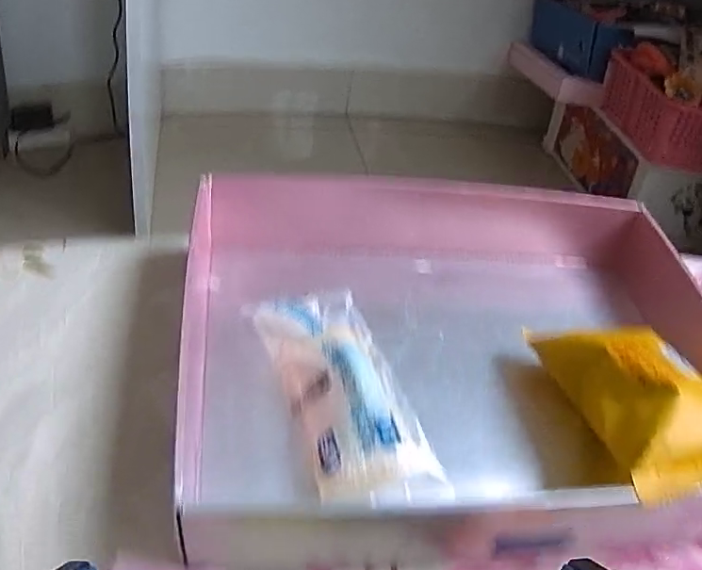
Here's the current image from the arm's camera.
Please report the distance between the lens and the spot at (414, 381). Seen from the camera, the spot at (414, 381) lies at a depth of 0.319 m.
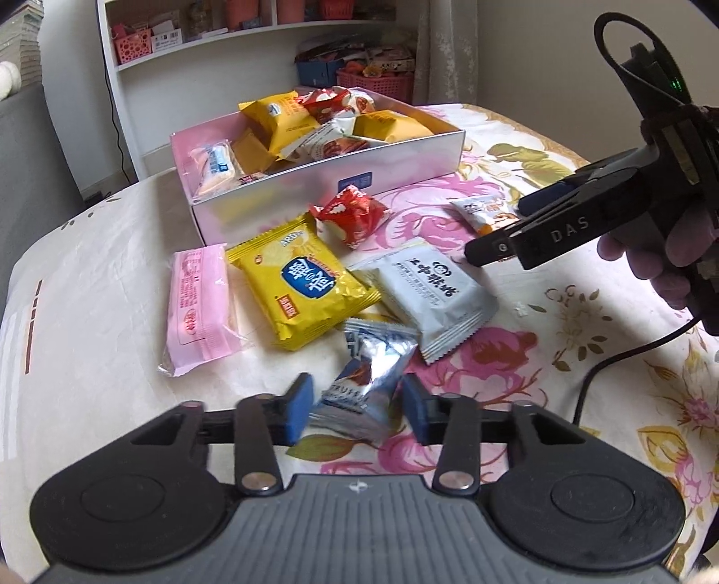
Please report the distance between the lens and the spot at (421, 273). Seen from the camera, the spot at (421, 273) lies at a depth of 0.199 m.
